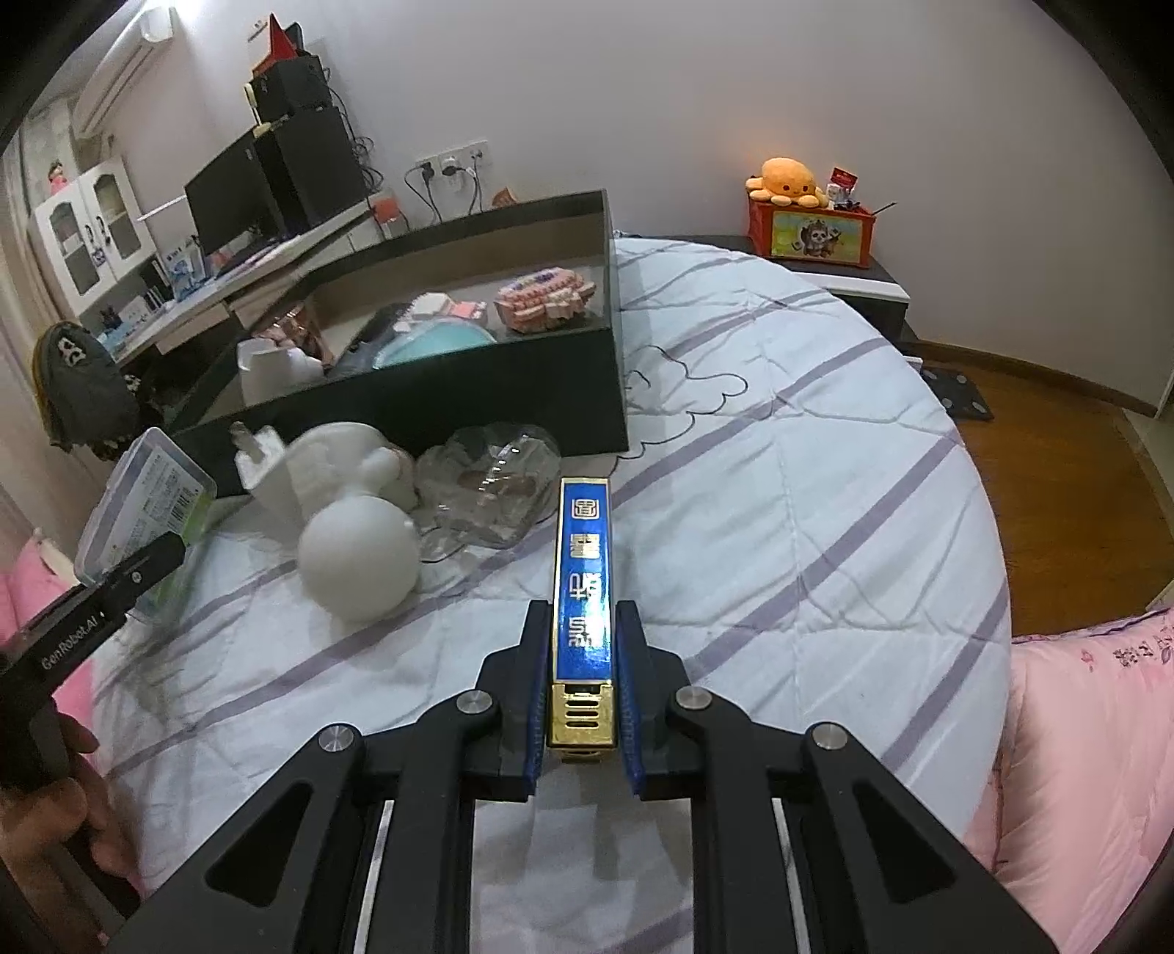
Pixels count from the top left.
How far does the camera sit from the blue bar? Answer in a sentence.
The camera sees the blue bar at a depth of 10.9cm.

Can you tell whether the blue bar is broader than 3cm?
Nope.

